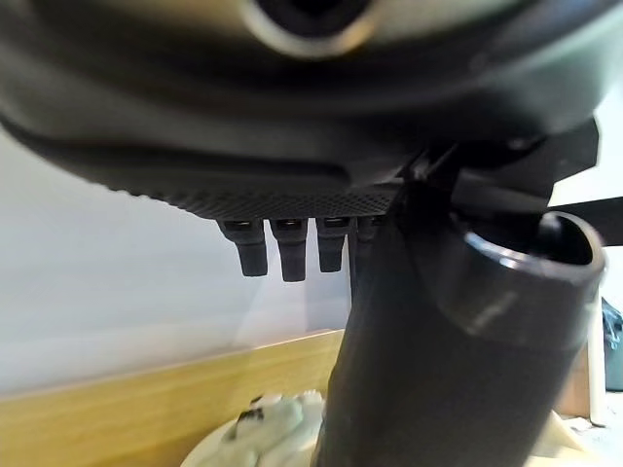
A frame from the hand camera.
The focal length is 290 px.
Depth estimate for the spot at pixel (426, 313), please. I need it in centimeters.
Maybe 6.5 cm.
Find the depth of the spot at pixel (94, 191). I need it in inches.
9.3 in or so.
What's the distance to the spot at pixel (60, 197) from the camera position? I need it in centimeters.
The depth is 22.4 cm.
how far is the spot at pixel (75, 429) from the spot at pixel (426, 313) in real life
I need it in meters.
It's about 0.214 m.
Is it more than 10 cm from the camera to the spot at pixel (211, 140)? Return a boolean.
false
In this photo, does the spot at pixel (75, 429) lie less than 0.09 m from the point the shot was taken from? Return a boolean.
false
